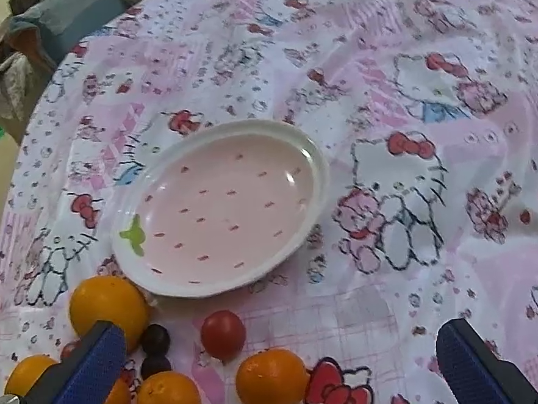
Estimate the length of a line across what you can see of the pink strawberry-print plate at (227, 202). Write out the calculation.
True size ≈ 19.3 cm
Edge pixels: (122, 269), (318, 150)
Size in pixels = √((318 - 122)² + (269 - 150)²) = 229 px
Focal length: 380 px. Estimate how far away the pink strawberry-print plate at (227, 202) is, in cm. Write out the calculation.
Depth = focal length · true size / size in pixels = 380 · 19.3 / 229 = 32.0 cm
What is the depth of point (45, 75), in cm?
51.1
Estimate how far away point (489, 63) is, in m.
0.364
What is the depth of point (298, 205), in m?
0.311
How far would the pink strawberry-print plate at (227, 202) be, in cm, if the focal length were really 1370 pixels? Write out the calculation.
Depth = focal length · true size / size in pixels = 1370 · 19.3 / 229 = 115.5 cm
